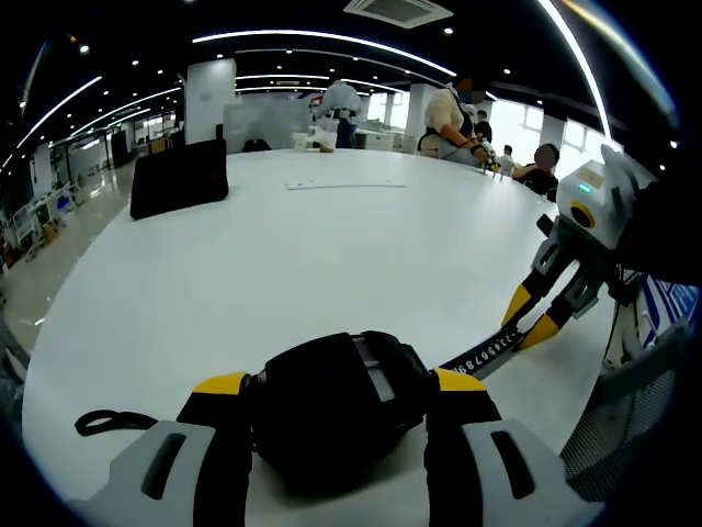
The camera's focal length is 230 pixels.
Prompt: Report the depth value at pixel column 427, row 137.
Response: Depth: 136.6 cm.

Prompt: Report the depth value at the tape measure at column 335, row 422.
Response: Depth: 6.3 cm.

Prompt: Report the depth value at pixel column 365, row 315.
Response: Depth: 21.5 cm.

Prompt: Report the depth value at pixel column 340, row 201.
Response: Depth: 44.3 cm.

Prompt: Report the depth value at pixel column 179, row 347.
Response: Depth: 15.7 cm.

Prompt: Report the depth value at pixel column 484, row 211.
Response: Depth: 52.8 cm.

